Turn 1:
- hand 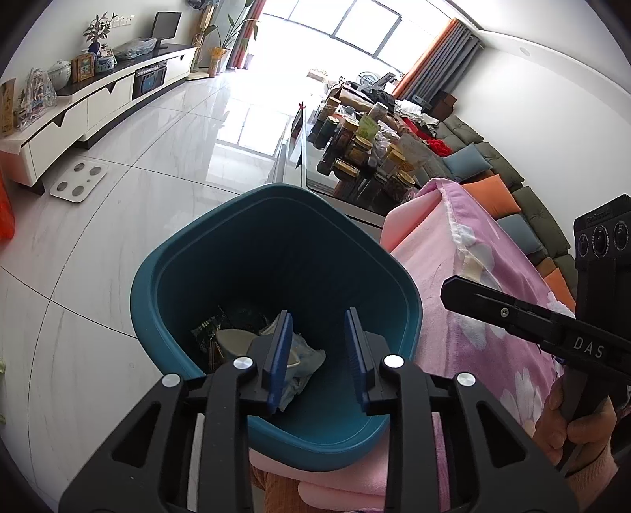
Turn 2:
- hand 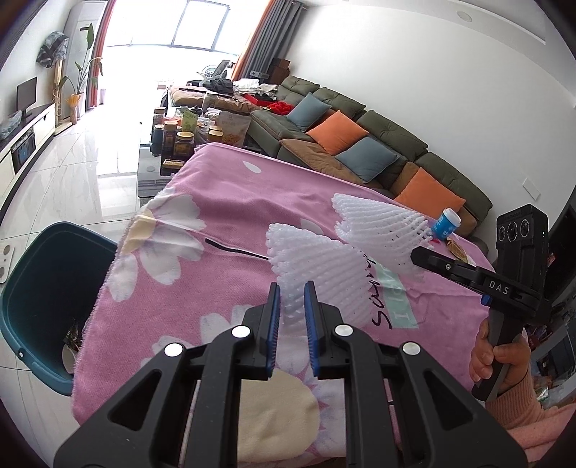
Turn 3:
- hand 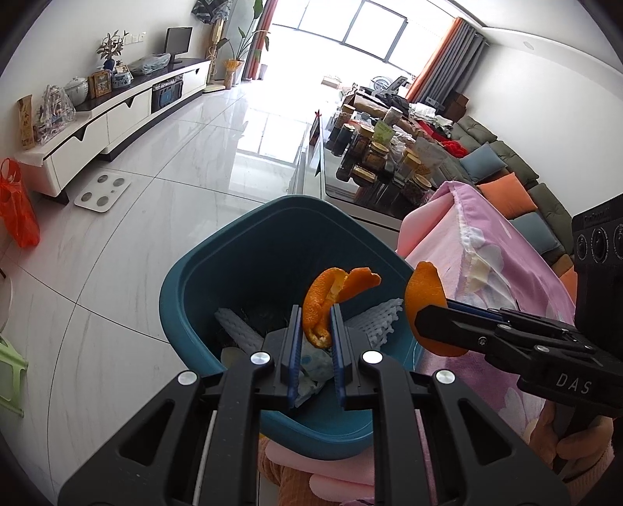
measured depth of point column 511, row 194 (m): 1.29
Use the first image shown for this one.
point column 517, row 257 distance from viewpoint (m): 0.31
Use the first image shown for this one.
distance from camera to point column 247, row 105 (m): 1.82
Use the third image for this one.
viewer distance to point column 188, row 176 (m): 1.11
